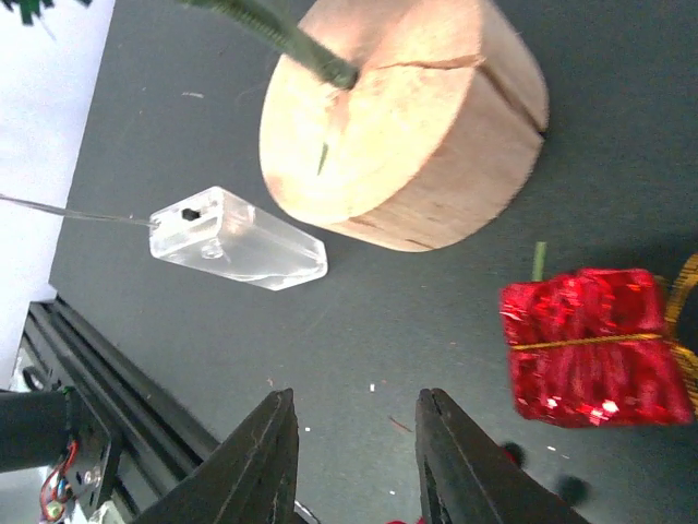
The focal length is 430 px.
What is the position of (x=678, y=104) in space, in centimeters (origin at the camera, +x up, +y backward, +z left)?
(4.4, -11.7, -9.3)

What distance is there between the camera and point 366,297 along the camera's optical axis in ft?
0.602

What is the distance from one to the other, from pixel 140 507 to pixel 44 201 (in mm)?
496

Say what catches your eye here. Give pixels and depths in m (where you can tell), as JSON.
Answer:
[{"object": "clear plastic box", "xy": [240, 239]}, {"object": "glittery red parcel ornament", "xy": [594, 344], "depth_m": 0.093}]

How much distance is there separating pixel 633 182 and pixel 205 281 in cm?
23.9

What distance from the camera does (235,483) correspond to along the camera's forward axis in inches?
2.24

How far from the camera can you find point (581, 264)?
0.419 ft

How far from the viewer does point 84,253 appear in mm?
479

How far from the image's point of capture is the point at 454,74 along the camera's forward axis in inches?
4.32

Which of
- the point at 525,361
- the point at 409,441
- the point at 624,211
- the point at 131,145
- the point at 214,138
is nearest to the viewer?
the point at 525,361

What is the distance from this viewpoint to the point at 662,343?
0.289ft

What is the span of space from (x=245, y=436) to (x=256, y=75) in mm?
261

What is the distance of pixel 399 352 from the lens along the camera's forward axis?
0.167 meters

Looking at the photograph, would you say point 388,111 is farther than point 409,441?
No

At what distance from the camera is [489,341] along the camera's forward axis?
0.471 feet

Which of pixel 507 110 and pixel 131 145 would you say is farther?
pixel 131 145

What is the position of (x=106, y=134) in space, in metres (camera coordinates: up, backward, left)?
(0.151, -0.496, 0.280)

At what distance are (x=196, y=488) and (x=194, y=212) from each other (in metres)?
0.104
